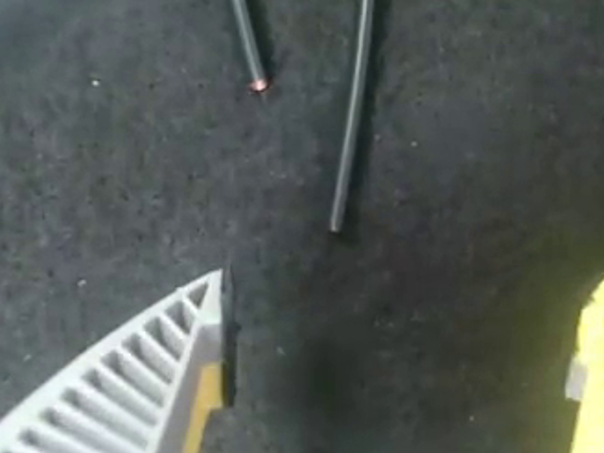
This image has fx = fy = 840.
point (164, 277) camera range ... 5.8 inches
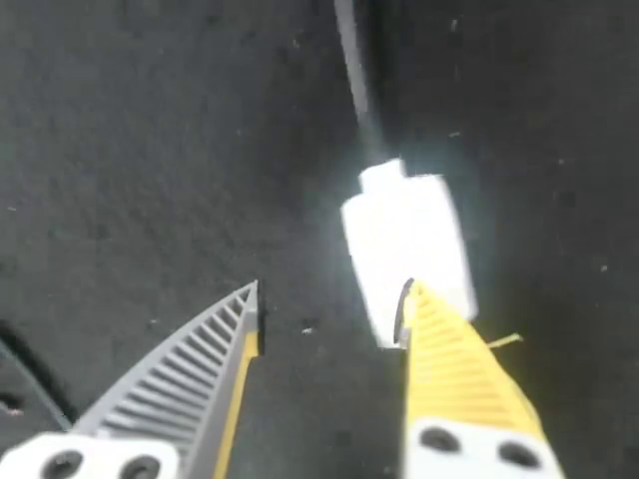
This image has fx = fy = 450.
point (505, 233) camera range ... 6.6 inches
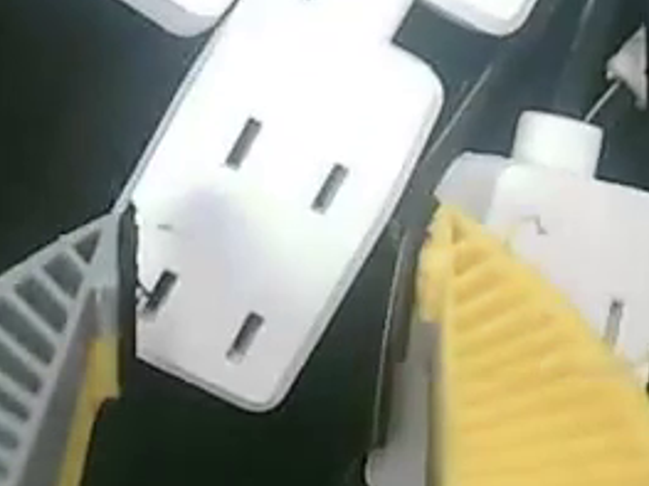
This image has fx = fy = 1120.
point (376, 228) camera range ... 5.7 inches
